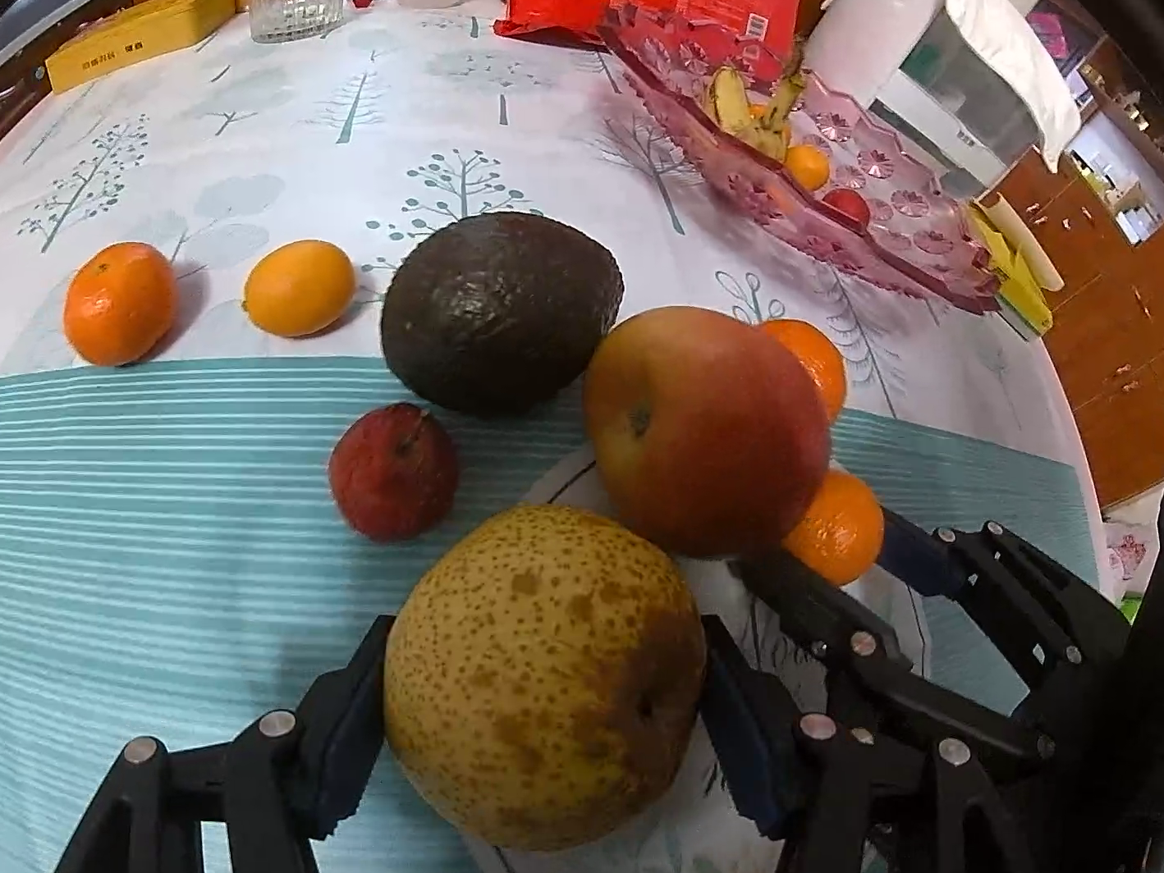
Q: What's the actual width across the red fruit located at column 395, row 463? Reply in plain English.
A: The red fruit located at column 395, row 463 measures 32 mm across.
Q: Depth estimate for the orange located at column 299, row 290, please. Reply in plain English.
A: In camera coordinates, the orange located at column 299, row 290 has a depth of 129 mm.
Q: How far is the red fruit located at column 395, row 463 from the orange located at column 299, row 290? Reply in plain English.
A: The red fruit located at column 395, row 463 and the orange located at column 299, row 290 sit about 67 mm from each other.
